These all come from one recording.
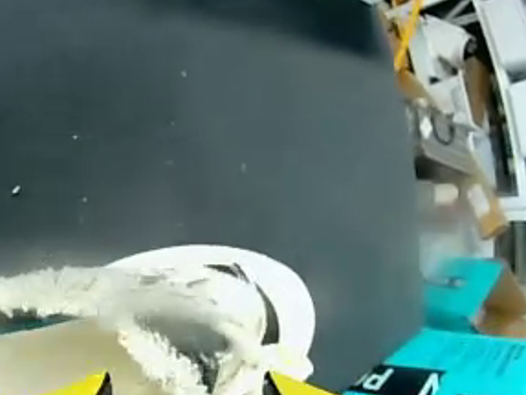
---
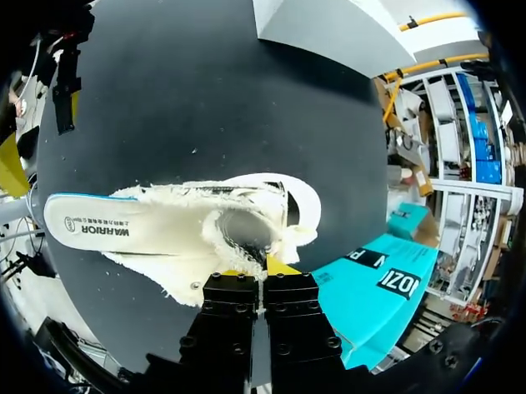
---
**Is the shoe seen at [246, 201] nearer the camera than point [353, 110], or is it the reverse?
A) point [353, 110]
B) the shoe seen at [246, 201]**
B) the shoe seen at [246, 201]

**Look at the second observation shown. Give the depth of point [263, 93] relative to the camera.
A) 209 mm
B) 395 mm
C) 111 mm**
A) 209 mm

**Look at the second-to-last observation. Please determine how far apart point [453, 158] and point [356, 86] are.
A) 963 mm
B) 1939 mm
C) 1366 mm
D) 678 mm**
C) 1366 mm

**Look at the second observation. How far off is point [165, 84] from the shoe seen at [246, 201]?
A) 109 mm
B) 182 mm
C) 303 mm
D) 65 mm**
B) 182 mm

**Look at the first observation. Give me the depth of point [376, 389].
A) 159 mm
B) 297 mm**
B) 297 mm

